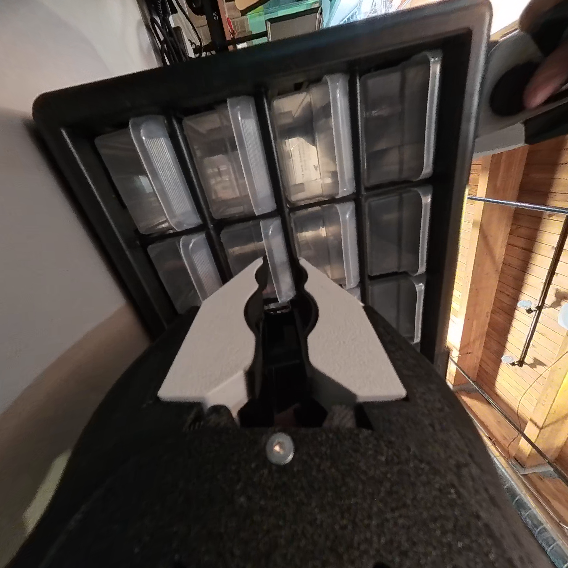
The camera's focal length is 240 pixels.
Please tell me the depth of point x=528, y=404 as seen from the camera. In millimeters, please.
3111 mm
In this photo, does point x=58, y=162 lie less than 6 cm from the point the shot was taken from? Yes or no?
No
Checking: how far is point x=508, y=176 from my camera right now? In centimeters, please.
262.2 cm
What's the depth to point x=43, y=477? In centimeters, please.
9.0 cm
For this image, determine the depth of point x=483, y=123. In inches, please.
6.2 in
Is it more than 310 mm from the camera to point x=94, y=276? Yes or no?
No
